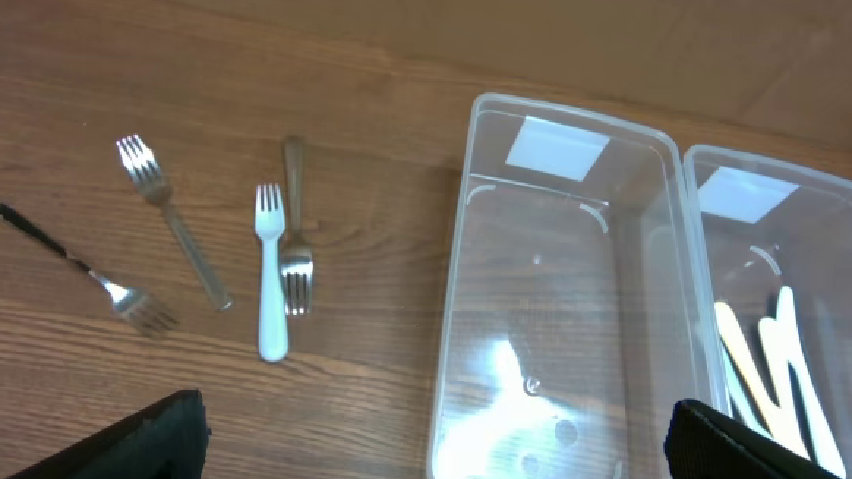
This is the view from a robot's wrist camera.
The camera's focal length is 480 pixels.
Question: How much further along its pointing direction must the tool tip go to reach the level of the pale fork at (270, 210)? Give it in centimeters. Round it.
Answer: 32

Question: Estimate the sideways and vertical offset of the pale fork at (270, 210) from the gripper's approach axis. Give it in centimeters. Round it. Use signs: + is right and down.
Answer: [-15, 8]

